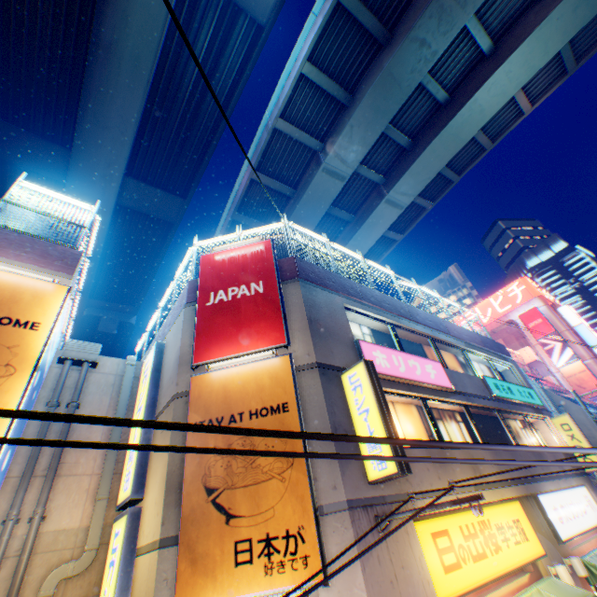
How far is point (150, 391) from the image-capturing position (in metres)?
9.11

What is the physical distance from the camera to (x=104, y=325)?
2809 cm

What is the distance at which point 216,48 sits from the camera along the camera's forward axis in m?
15.8

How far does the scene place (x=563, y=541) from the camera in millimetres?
9609

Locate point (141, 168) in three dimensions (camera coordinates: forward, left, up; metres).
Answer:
(19.80, 10.42, 8.63)

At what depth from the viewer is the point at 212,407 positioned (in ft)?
23.5

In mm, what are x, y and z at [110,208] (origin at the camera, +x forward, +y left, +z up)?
(19828, 12486, 5979)

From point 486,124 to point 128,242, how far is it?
27550mm

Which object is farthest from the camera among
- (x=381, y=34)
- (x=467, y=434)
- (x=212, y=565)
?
(x=381, y=34)

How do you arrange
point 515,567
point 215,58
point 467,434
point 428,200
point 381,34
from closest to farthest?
point 515,567 < point 467,434 < point 381,34 < point 215,58 < point 428,200

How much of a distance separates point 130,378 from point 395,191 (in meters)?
19.4

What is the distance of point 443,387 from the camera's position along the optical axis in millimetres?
10547

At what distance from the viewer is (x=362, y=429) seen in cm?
683

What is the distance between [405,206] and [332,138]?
755 cm

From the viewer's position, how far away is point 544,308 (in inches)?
1767

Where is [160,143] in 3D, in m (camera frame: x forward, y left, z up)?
(18.72, 8.63, 9.74)

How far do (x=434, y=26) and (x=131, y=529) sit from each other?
22276 millimetres

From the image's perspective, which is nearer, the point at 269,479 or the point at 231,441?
the point at 269,479

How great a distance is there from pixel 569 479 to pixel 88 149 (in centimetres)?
2856

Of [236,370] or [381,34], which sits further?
[381,34]

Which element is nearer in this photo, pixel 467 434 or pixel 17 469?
pixel 17 469

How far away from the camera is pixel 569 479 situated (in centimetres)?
1242

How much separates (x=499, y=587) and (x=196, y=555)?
7.20m
